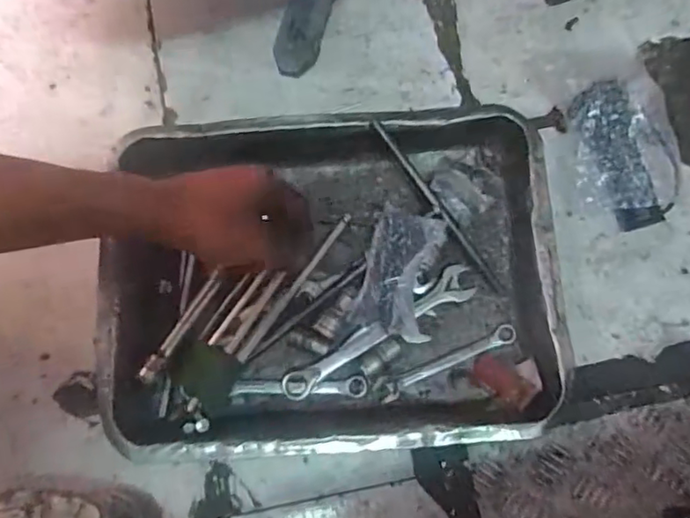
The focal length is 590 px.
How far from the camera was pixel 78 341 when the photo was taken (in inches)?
21.83

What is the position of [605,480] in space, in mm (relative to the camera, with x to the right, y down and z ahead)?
(223, 189, 502)

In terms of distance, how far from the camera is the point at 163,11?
62.1 centimetres

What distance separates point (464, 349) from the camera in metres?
0.536

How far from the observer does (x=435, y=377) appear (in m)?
0.536

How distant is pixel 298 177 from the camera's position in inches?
22.29

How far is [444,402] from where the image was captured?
52.4cm

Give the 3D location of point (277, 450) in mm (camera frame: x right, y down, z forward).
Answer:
(-53, 151, 464)

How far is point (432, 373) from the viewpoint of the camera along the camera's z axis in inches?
21.02

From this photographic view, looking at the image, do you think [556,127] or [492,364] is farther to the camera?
[556,127]

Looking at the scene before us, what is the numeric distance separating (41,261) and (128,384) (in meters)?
0.152

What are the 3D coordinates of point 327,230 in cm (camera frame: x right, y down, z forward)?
(-1.6, -2.7, 56.2)

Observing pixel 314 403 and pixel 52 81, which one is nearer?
pixel 314 403

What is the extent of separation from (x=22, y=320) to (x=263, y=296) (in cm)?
23.4

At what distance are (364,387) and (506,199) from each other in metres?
0.224

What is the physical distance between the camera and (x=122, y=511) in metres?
0.491

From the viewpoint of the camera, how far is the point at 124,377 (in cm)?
52.0

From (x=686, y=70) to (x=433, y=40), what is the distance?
0.257m

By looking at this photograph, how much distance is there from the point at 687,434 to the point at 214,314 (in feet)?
1.420

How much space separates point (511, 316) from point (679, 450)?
0.182 metres
